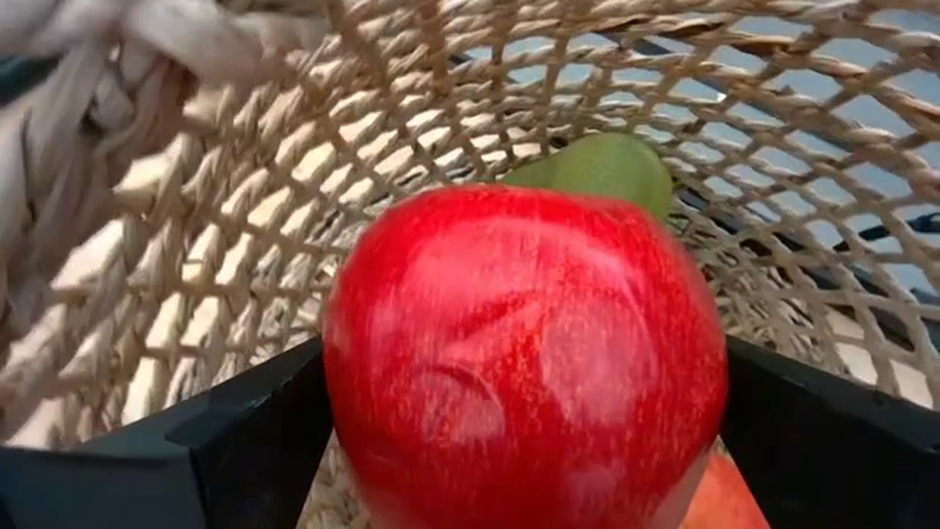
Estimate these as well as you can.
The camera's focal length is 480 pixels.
(1) What distance separates the basket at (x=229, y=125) from the camera?
Options: 267 mm | 566 mm | 1200 mm | 126 mm
Solution: 126 mm
(2) teleop check: sideways distance from claw to the basket?
Options: 75 mm to the left | 75 mm to the right
Solution: 75 mm to the left
(3) Which direction along the image's vertical axis must the gripper shift to point at the basket?
Options: down | up
Solution: up
